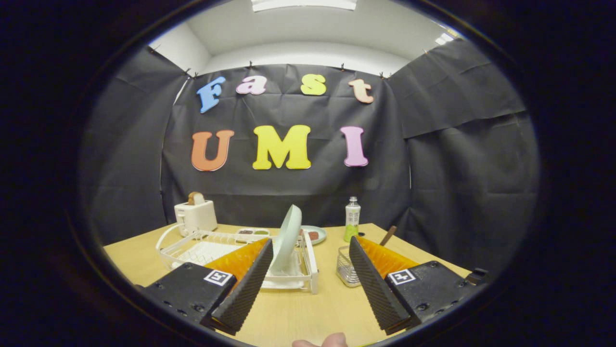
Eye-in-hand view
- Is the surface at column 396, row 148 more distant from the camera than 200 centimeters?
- No
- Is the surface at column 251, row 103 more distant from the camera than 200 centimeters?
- No
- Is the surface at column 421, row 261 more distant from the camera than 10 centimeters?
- Yes
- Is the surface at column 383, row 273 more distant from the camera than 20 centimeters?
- No
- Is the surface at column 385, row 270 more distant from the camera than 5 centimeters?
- Yes
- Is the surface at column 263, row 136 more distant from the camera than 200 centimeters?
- No
